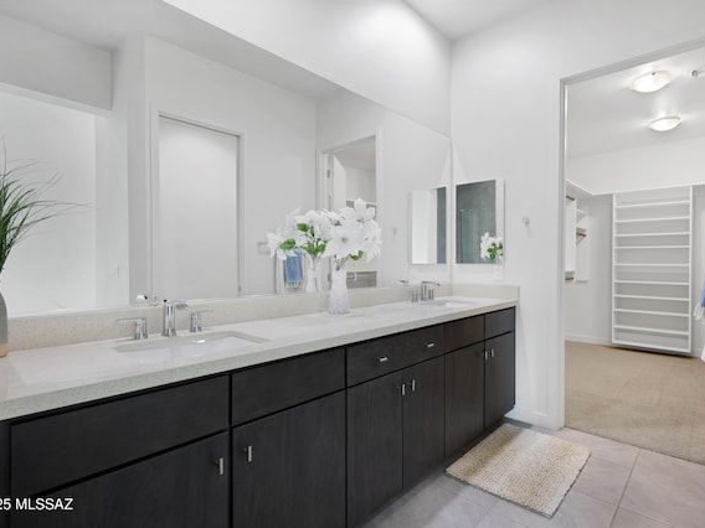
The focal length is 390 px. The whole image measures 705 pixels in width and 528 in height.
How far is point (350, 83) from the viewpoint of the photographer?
89.7 inches

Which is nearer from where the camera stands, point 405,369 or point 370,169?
point 405,369

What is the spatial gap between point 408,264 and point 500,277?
2.19ft

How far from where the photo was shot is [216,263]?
1.71 meters

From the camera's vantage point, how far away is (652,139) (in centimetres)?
474

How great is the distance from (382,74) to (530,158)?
1.14 metres

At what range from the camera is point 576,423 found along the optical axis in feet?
8.65

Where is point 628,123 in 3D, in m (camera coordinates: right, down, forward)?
(3.04, -1.55, 4.22)

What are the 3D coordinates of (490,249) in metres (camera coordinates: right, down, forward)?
(1.01, -0.10, 2.83)

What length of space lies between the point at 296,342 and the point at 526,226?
2.01 m

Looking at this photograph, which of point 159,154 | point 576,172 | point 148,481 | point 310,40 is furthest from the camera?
point 576,172

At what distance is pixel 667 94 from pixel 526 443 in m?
3.48

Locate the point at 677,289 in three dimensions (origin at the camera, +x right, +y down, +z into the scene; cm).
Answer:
(399, 31, 469)

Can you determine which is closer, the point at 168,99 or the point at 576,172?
the point at 168,99

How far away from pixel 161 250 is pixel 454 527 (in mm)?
1643

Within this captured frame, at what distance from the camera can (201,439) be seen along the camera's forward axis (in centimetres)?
106

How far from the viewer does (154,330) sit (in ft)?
4.84

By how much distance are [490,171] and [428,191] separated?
1.53 feet

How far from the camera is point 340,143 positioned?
2216 mm

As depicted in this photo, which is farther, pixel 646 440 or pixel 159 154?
pixel 646 440

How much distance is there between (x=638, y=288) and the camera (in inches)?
195

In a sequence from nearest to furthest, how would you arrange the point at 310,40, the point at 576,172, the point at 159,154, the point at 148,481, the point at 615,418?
the point at 148,481 → the point at 159,154 → the point at 310,40 → the point at 615,418 → the point at 576,172

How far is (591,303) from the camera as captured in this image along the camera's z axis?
525cm
